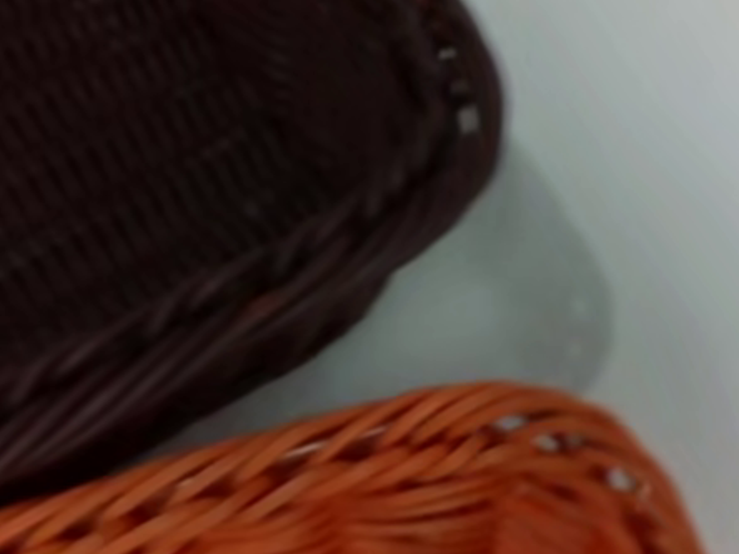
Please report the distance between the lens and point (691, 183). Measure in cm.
Maybe 29.1 centimetres.

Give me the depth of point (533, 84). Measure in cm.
Looks like 30.7 centimetres.

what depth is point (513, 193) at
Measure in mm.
The depth is 291 millimetres.

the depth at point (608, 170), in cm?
Looks like 29.4 centimetres.

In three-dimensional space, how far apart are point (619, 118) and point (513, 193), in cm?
Around 4.2 centimetres, point to point.

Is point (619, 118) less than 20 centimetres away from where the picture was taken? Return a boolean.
False

